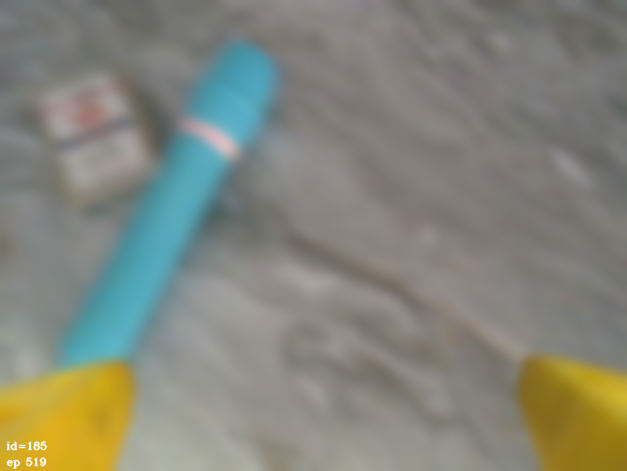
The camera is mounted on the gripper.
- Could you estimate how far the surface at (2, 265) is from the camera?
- About 0.231 m
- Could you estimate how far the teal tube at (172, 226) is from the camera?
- About 0.211 m
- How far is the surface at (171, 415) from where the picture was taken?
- About 0.209 m
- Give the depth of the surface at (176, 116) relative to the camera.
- About 0.264 m
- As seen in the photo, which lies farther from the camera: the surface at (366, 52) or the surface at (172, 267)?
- The surface at (366, 52)
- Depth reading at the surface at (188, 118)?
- About 0.222 m
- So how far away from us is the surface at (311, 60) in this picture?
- About 0.283 m
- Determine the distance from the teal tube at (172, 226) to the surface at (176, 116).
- About 0.096 m
